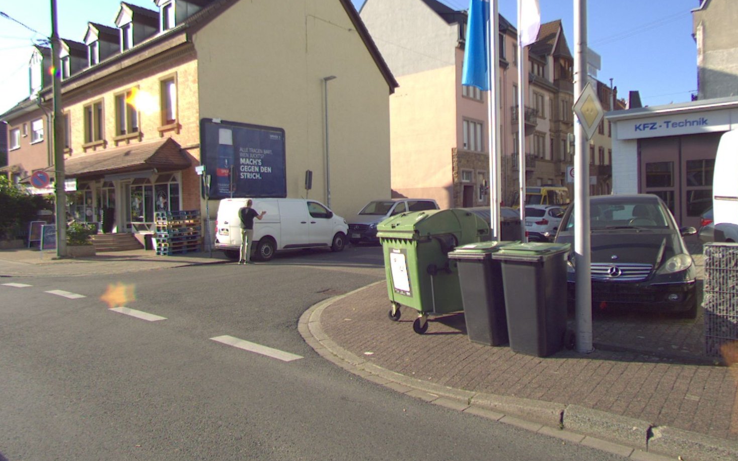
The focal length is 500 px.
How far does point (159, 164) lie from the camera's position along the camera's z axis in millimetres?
17371

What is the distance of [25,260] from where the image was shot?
58.9 ft

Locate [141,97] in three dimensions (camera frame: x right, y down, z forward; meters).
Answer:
(-9.17, -5.24, 20.43)

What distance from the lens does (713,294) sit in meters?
4.38

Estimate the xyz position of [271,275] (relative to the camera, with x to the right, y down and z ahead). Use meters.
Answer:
(-2.34, 1.04, 12.19)

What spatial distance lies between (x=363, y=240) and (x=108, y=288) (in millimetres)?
10764

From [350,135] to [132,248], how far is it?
1059cm

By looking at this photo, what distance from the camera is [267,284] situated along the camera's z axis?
11010mm

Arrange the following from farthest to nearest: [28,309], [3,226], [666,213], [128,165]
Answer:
[3,226]
[128,165]
[28,309]
[666,213]

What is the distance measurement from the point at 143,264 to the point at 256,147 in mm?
6340

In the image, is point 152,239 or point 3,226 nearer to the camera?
point 152,239

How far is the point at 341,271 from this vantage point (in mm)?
12931

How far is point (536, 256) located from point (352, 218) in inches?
648

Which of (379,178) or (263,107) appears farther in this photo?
(379,178)

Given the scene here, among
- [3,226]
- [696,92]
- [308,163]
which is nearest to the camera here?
[308,163]

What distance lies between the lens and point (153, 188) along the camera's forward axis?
20053mm

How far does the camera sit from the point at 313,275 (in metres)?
12.4

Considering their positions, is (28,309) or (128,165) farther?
(128,165)

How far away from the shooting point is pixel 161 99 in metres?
19.6

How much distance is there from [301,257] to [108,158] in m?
10.2

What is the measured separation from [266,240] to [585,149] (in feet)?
40.5

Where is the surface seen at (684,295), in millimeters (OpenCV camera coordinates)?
(3643, 731, 5711)

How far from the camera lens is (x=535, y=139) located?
4133 centimetres
